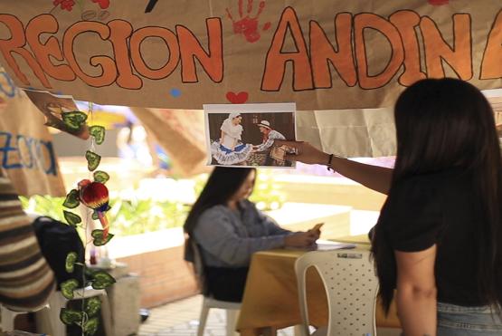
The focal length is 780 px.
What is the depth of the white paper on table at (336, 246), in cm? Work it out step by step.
Opposite edges: (316, 245), (355, 245)
Actual size ≈ 24.8 cm
Size in pixels = 355 - 316 = 39 px
Distance from the camera = focal length · actual size / size in pixels = 780 · 24.8 / 39 = 496.0 cm
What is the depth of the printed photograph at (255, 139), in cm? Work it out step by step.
Opposite edges: (205, 135), (296, 135)
Actual size ≈ 34.5 cm
Size in pixels = 296 - 205 = 91 px
Distance from the camera = focal length · actual size / size in pixels = 780 · 34.5 / 91 = 295.7 cm
